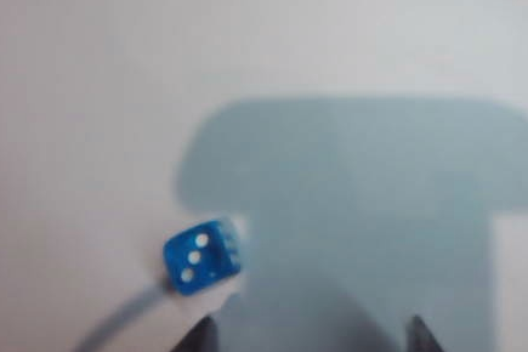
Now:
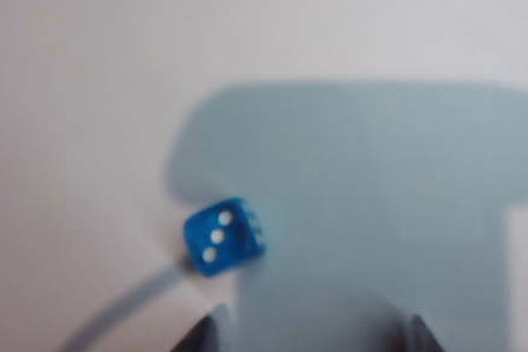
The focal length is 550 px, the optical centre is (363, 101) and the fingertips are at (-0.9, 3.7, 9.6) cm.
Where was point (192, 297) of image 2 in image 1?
[173, 316]
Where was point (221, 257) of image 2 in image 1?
[198, 277]
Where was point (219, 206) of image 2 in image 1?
[197, 229]
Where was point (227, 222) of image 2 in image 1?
[204, 244]
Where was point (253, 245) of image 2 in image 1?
[227, 265]
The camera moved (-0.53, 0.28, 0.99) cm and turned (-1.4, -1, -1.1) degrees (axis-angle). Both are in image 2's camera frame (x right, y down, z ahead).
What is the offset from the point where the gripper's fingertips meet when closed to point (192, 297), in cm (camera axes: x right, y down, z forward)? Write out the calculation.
Match in image 1: (173, 316)
Lens distortion: small
Corrected for the turn = (173, 316) rotated by (1.4, 1, 1.1) degrees = (181, 296)
Shift in x = 181 − 192 = -11 px
Pixels from centre = 181 − 363 = -182 px
Depth = (focal length × move right − pixels from centre × move ahead) ÷ shift = (550 × (-0.53) − (-182) × 0.99) ÷ (-11) = (-291.5 − (-180.18)) ÷ (-11) = -111.32 ÷ (-11) = 10.1 cm
Right of the camera = (x − centre x) × depth ÷ focal length = (192 − 363) × 10.1 ÷ 550 = -3.1 cm
Down from the camera = (y − centre y) × depth ÷ focal length = (297 − 101) × 10.1 ÷ 550 = 3.6 cm
From the fingertips = (right, down, depth) − fingertips = (-3.1, 3.6, 10.1) − (-0.9, 3.7, 9.6) = (-2.2, -0.1, 0.5) cm
Would closing now pinch that exact spot? maybe
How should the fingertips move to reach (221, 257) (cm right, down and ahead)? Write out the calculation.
Match in image 1: (198, 277)
Lens distortion: small
Corrected for the turn = (198, 277) rotated by (1.4, 1, 1.1) degrees = (206, 258)
Shift in x = 206 − 221 = -15 px
Pixels from centre = 206 − 363 = -157 px
Depth = (focal length × move right − pixels from centre × move ahead) ÷ shift = (550 × (-0.53) − (-157) × 0.99) ÷ (-15) = (-291.5 − (-155.43)) ÷ (-15) = -136.07 ÷ (-15) = 9.1 cm
Right of the camera = (x − centre x) × depth ÷ focal length = (221 − 363) × 9.1 ÷ 550 = -2.3 cm
Down from the camera = (y − centre y) × depth ÷ focal length = (257 − 101) × 9.1 ÷ 550 = 2.6 cm
From the fingertips = (right, down, depth) − fingertips = (-2.3, 2.6, 9.1) − (-0.9, 3.7, 9.6) = (-1.4, -1.1, -0.5) cm
Would closing now pinch that exact spot? maybe
